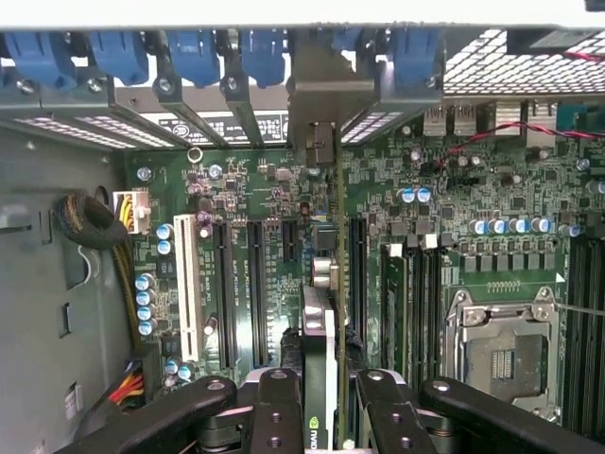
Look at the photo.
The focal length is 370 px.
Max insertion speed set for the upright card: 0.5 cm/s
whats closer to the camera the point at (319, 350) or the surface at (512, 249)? the point at (319, 350)
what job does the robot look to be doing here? It looks to be handling an expansion card inside the computer, either fitting it or taking it out.
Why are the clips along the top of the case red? They aren't red, the clips along the top are blue.
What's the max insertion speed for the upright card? The max insertion speed for the upright card is set to 0.5 cm/s.
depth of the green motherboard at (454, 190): approx. 22.9 centimeters
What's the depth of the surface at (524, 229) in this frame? approx. 22.5 centimeters
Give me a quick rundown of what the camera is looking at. It's the inside of a computer case with a green circuit board full of slots, connectors and capacitors. Black gripper fingers reach in from the bottom edge around an upright card near the middle. A row of blue clips runs along the top left, and a bundle of dark cable sits against the grey metal wall on the left.
